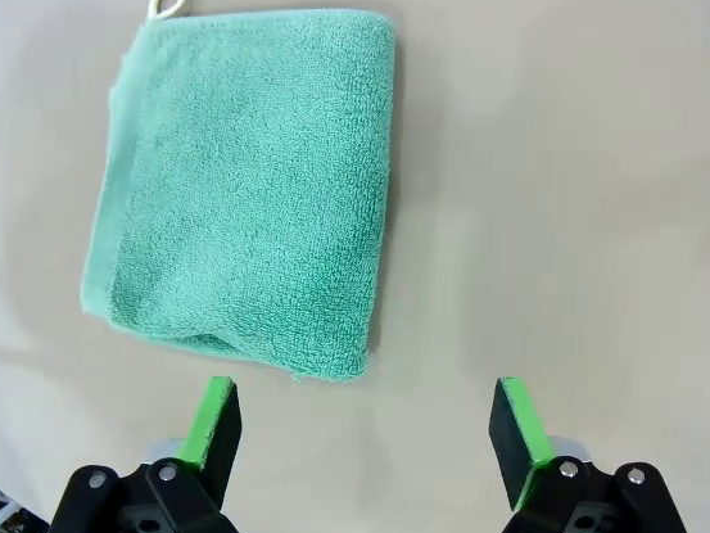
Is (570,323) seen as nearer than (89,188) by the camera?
Yes

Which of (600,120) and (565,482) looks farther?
(600,120)

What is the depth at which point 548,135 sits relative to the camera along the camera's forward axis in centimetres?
20.2

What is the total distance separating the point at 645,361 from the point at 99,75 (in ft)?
1.23

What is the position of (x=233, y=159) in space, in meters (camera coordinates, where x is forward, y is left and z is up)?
(0.229, 0.062, 0.054)

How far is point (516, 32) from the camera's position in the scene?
194 millimetres

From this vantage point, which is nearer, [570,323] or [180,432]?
[570,323]

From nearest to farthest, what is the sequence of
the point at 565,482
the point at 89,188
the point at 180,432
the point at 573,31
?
the point at 565,482, the point at 573,31, the point at 89,188, the point at 180,432

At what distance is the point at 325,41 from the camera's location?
0.661 ft

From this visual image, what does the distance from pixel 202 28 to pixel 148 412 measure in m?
0.27

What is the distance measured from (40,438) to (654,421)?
1.726 feet

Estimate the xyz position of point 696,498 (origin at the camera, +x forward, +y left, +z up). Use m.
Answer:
(0.218, -0.224, -0.153)

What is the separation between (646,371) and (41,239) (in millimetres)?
420

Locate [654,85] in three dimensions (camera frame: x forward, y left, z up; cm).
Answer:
(18.1, -14.5, 8.8)

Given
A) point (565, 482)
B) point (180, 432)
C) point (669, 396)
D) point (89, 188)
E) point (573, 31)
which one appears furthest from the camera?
point (180, 432)

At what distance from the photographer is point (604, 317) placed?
0.21 metres

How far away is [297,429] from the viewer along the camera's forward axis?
0.915 feet

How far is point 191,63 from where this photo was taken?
0.23 m

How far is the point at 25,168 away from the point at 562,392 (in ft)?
1.33

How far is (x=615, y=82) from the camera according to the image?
18.7 cm

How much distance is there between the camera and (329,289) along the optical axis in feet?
0.74

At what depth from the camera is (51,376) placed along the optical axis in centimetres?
34.3

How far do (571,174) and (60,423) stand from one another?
0.45m
